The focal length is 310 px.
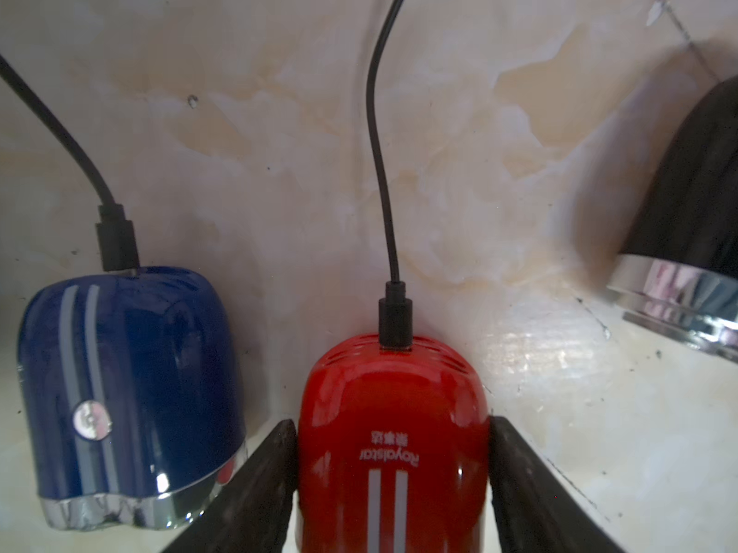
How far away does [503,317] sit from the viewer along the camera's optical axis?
0.102 m

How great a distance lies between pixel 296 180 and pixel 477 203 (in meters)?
0.059

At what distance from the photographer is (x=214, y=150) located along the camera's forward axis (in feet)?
0.341

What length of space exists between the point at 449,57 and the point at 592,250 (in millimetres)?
73

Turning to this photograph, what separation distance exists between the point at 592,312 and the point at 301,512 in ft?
0.342

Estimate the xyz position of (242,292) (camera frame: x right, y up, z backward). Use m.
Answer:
(-0.043, -0.005, -0.110)

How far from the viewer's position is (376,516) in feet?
0.250

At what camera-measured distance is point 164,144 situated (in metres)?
0.105

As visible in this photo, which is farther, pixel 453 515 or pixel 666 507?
pixel 666 507

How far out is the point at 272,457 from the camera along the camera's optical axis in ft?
0.266

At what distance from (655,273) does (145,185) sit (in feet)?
0.507

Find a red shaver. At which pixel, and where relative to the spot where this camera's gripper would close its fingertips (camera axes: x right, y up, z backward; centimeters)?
[392, 420], offset (0.0, 1.4, 1.9)

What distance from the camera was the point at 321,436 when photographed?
3.18 inches

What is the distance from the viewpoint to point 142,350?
86 millimetres

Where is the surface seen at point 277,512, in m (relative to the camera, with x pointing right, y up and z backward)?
(-0.024, -0.060, -0.088)

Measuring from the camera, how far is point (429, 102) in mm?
94

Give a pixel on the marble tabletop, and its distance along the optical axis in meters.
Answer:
(468, 144), 0.095 meters

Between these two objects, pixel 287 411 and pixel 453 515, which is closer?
pixel 453 515
